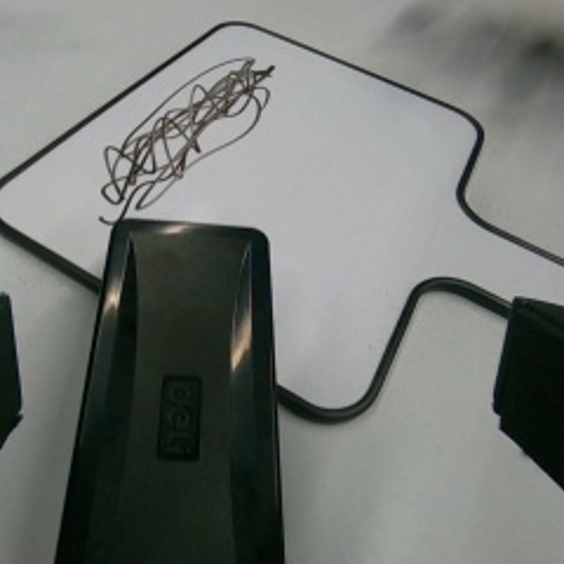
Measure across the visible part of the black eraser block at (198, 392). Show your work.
Physical size ~ 4.9 cm
Edges: (85, 392), (276, 392)
Size in the image = 276 - 85 = 191 px
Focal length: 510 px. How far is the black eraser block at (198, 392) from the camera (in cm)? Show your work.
Distance from the camera = focal length * physical size / size in the image = 510 * 4.9 / 191 = 13.1 cm
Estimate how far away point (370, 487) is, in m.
0.15
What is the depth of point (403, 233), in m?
0.22
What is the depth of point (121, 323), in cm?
14.2
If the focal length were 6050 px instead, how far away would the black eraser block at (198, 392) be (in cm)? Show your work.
Distance from the camera = focal length * physical size / size in the image = 6050 * 4.9 / 191 = 155.2 cm
